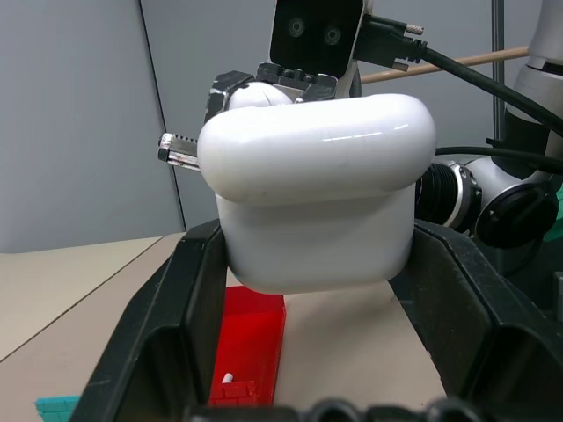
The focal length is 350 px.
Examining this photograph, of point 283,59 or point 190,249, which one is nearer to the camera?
point 190,249

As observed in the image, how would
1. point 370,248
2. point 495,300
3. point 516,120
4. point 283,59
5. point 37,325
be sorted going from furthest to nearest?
point 37,325, point 516,120, point 283,59, point 370,248, point 495,300

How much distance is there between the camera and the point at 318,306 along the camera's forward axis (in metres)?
0.341

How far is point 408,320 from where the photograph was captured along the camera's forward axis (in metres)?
0.295

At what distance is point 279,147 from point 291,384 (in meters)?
0.216

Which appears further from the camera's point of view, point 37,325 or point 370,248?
point 37,325

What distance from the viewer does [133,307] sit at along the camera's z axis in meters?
0.063

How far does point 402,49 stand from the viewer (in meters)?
0.167

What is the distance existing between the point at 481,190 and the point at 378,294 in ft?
0.444

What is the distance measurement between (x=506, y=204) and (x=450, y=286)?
250 millimetres

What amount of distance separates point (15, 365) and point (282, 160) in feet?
1.268

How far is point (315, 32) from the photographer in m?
0.161

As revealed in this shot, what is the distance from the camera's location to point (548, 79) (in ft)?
0.790

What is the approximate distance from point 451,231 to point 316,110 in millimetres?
43

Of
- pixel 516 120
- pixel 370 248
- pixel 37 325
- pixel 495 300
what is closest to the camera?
pixel 495 300

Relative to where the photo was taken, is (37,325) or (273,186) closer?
(273,186)

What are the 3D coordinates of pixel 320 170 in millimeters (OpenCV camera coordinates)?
(8, -8, 70)

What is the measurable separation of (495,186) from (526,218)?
0.034 meters

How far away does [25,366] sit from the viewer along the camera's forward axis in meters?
0.317

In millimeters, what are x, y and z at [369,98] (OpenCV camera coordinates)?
(19, -24, 73)

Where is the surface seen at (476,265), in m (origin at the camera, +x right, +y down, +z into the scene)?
(0.038, 0.010, 0.067)

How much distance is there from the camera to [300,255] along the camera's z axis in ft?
0.286

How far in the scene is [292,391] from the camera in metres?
0.233
